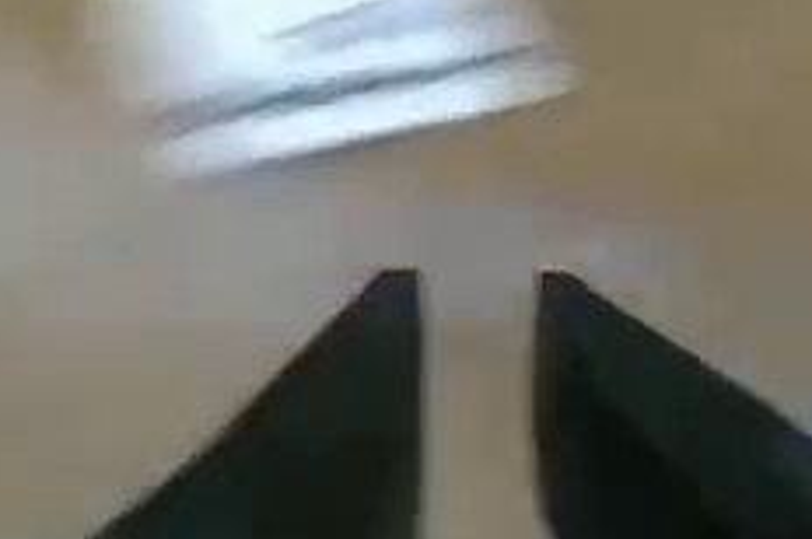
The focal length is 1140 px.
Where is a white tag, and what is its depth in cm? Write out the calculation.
Position in the image: (288, 50)
Opposite edges: (115, 83), (527, 1)
Apparent size = √((527 − 115)² + (83 − 1)²) = 420 px
Real size ≈ 6.4 cm
Depth = focal length × real size ÷ apparent size = 1140 × 6.4 ÷ 420 = 17.4 cm
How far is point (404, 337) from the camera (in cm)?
8.9
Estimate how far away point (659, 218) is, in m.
0.174
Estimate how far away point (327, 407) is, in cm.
7.5
